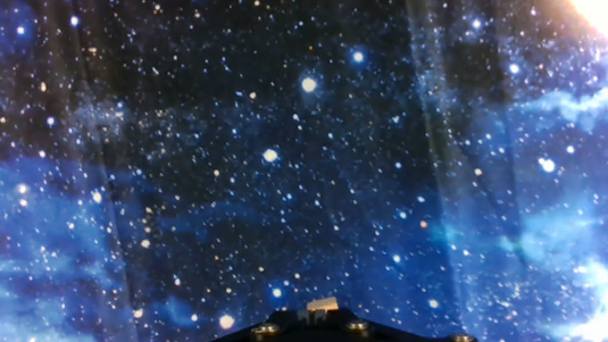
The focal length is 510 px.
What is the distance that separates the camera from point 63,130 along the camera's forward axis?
335mm

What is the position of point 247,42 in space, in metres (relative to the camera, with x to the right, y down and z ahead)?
(-0.037, -0.083, 0.336)

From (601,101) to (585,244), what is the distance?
95mm

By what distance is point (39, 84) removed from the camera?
1.103ft

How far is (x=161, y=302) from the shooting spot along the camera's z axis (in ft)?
1.094

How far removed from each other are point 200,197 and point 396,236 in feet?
0.429

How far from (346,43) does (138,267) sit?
0.198m

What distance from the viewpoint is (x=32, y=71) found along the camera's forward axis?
1.103 ft

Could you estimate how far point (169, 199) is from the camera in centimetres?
33.5

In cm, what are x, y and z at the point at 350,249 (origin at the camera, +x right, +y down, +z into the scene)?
(3.1, 5.2, 33.5)

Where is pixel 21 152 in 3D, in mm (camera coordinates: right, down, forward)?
(-182, -12, 336)

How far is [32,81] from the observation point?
0.336 m

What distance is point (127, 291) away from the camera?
333mm

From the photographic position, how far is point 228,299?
0.334 m

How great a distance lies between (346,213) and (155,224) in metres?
0.124

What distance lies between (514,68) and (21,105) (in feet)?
1.051

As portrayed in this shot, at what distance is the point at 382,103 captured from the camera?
0.336 metres

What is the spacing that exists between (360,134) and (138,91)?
147 mm
